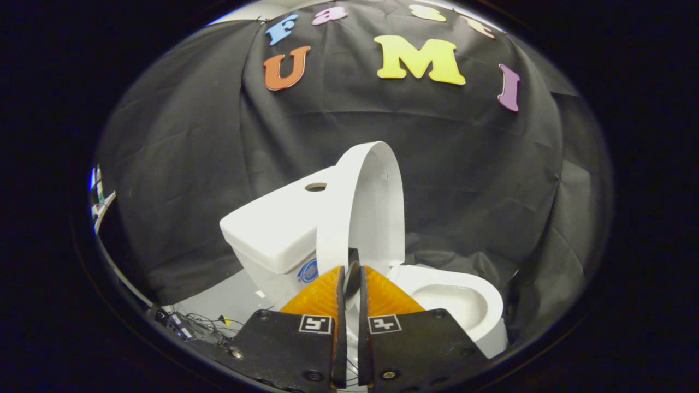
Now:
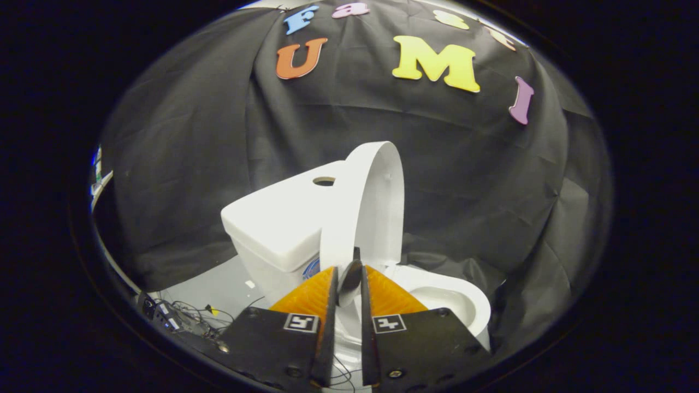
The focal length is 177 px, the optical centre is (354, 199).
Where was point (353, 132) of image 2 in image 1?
[347, 137]
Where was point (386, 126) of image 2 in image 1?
[378, 128]
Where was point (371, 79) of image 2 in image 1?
[357, 82]
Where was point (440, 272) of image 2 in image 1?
[449, 269]
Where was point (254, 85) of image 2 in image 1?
[245, 99]
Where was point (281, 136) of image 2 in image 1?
[277, 147]
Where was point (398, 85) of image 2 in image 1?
[385, 85]
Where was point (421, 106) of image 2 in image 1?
[410, 104]
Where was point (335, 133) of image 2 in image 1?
[329, 139]
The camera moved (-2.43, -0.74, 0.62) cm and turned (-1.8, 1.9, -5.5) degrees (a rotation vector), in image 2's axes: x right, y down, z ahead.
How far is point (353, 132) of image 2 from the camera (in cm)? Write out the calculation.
In image 1: (347, 137)
Lens distortion: too large to triangulate
Depth by eye ≈ 84.1 cm
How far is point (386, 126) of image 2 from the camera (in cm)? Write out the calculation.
In image 1: (378, 128)
Lens distortion: too large to triangulate
Depth by eye ≈ 76.9 cm
